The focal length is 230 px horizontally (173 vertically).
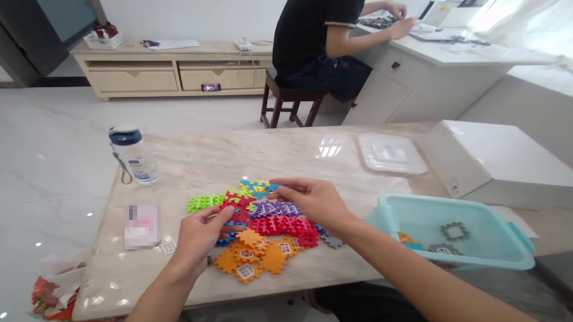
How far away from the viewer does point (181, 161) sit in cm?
68.1

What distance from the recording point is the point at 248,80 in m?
1.86

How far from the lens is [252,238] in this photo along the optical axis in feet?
1.60

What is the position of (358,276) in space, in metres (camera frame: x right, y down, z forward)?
(0.151, 0.325, 0.492)

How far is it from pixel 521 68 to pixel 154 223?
1.53 meters

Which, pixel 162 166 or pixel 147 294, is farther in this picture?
pixel 162 166

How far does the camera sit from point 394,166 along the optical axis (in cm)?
83.7

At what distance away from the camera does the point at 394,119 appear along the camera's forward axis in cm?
123.6

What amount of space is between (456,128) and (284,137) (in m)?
0.52

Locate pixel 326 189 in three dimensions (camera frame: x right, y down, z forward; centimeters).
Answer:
(5.7, 5.9, 36.5)

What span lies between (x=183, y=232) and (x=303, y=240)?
291 millimetres

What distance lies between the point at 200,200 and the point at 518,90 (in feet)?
4.93

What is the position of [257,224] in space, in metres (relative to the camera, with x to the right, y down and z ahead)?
(-0.071, 0.200, 0.529)

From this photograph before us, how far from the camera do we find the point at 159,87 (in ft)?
5.62

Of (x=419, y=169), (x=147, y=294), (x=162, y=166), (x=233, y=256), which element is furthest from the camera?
(x=419, y=169)

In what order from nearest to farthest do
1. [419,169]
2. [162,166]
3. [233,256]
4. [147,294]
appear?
[147,294] → [233,256] → [162,166] → [419,169]

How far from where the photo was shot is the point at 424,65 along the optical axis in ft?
3.35

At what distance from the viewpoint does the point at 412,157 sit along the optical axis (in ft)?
2.91

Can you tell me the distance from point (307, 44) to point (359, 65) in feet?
0.98

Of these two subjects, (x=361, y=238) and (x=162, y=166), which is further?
(x=162, y=166)

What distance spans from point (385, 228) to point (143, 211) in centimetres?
53.7

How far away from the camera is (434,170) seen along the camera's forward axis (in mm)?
857
